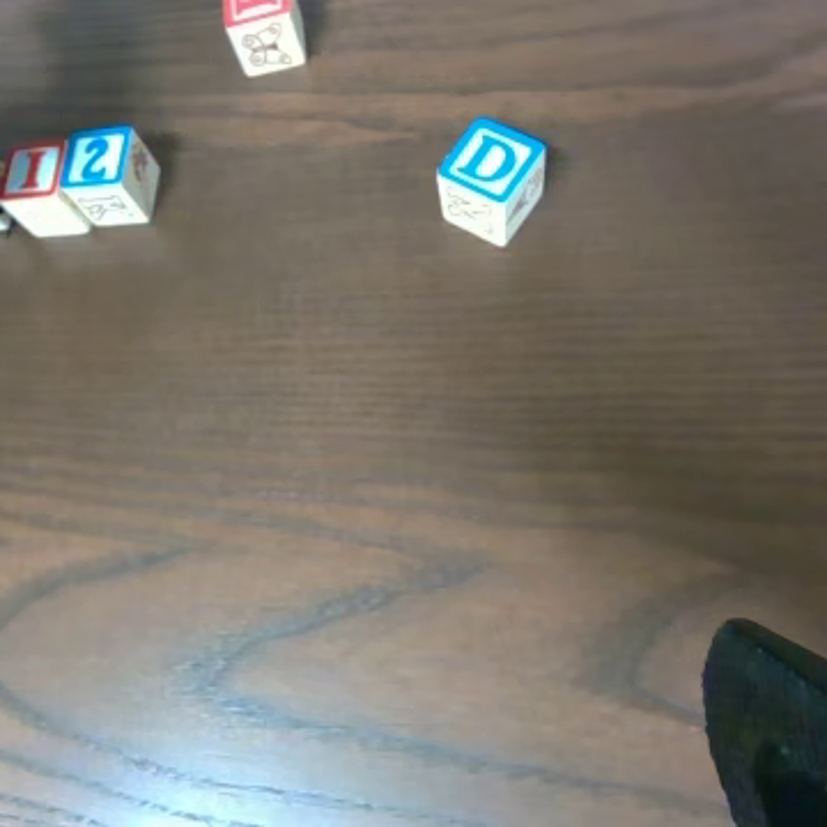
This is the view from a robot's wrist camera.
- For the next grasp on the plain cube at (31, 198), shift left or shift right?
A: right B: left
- B
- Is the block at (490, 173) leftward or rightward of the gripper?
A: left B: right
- B
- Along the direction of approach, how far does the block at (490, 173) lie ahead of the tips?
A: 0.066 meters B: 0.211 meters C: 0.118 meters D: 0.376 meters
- B
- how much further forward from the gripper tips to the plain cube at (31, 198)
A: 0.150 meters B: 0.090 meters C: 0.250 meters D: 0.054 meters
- C
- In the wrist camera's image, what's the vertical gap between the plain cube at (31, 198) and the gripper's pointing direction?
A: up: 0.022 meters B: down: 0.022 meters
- A
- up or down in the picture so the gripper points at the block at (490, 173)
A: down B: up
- B
